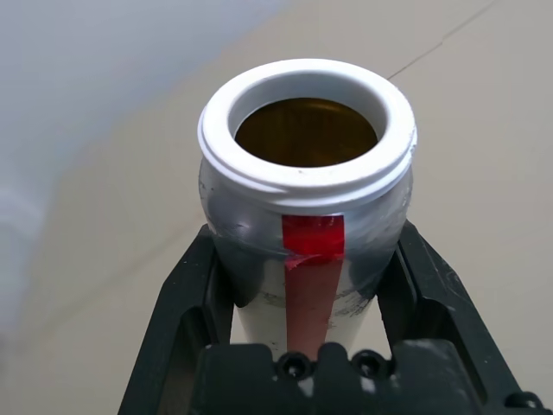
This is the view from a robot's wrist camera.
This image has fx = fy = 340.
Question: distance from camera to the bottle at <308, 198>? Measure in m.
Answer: 0.06 m

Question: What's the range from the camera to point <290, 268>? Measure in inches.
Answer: 3 in

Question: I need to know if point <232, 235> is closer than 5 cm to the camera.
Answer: no

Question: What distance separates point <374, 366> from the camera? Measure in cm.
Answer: 6 cm

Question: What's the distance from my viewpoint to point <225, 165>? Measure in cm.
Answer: 7 cm

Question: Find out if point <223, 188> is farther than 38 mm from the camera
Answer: yes

